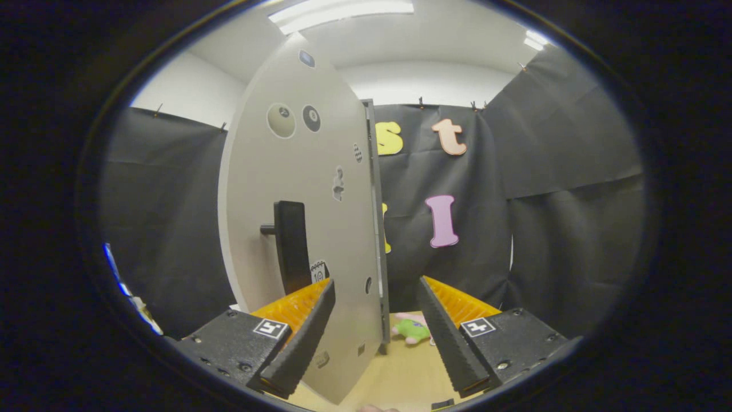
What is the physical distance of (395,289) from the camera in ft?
2.927

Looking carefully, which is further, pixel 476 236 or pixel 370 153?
pixel 476 236

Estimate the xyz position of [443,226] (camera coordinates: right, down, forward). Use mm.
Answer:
(356, 72, 877)

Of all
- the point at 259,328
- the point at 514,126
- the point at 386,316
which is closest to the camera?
the point at 259,328

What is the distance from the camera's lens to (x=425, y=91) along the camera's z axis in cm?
97.9

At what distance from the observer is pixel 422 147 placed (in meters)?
0.921

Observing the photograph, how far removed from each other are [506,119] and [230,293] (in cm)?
195.9

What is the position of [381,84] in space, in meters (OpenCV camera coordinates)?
(0.073, -1.049, 1.030)

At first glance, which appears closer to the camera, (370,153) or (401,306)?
(370,153)

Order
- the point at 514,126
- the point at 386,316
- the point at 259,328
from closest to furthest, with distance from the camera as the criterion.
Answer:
the point at 259,328, the point at 386,316, the point at 514,126

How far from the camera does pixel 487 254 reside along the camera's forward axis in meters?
0.844

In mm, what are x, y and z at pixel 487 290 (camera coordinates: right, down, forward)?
(658, 499, 828)

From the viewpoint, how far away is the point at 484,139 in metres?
0.876

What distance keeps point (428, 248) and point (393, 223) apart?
0.228m

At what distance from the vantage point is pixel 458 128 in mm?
902

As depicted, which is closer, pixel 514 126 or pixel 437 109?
pixel 514 126

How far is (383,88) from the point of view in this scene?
1.023 metres

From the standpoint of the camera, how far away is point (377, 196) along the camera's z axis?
0.433 m

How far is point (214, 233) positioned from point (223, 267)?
240mm

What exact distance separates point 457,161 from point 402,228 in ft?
1.674

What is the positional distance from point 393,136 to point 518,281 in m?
1.147

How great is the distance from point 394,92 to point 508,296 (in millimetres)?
1642

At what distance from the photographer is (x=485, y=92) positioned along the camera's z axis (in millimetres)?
929
